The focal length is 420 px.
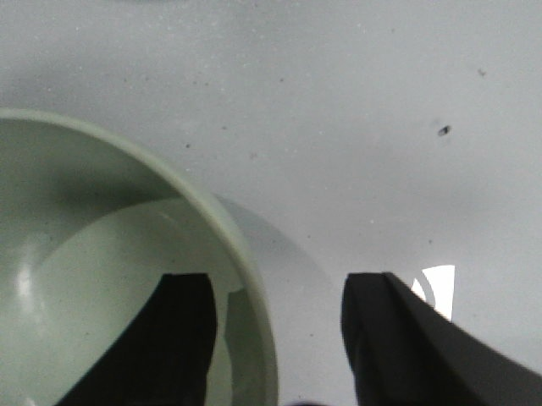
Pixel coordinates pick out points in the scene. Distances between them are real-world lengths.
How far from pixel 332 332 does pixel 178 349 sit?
0.093 meters

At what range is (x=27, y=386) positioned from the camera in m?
0.184

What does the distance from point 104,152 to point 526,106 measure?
0.499 feet

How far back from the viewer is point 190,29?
156mm

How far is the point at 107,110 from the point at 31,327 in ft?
0.326

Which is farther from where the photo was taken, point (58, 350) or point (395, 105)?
point (58, 350)

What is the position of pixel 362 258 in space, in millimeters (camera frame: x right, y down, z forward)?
(35, 24, 157)

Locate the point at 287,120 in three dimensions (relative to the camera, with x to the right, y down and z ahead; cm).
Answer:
(0.7, -2.7, 15.5)

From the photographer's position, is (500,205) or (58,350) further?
(58,350)

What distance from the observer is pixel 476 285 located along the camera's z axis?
152 mm

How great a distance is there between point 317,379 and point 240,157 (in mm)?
92

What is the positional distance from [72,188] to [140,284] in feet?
0.153

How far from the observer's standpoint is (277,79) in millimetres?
153

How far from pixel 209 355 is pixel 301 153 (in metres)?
0.081

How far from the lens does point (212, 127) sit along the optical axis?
0.159m

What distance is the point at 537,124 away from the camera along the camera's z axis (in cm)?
14.3

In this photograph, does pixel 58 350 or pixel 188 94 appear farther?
pixel 58 350

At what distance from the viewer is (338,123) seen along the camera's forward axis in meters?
0.152

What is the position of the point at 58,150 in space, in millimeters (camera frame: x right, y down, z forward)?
(-80, -16, 161)

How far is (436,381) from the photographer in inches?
2.85

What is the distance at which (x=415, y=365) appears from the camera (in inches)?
3.05
